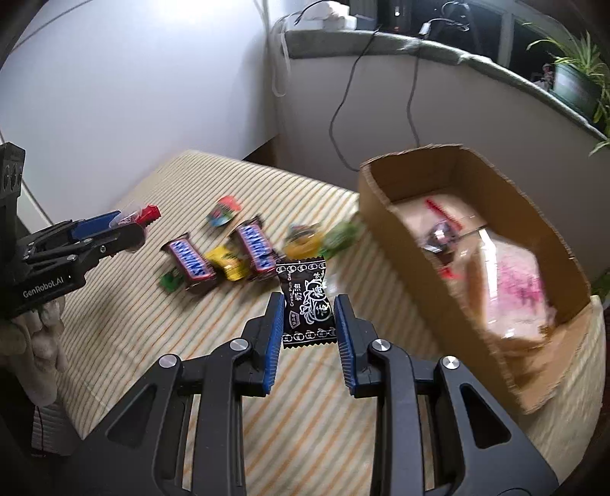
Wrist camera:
(1) Which of pixel (398, 69) or pixel (232, 334) is the shorter distance from the camera?
Solution: Pixel (232, 334).
(2) From where this photo was taken, how far away is pixel (484, 97)?
Solution: Approximately 289 mm.
(3) Figure out whether pixel (302, 410) or pixel (174, 138) is nearer the camera.
Solution: Pixel (302, 410).
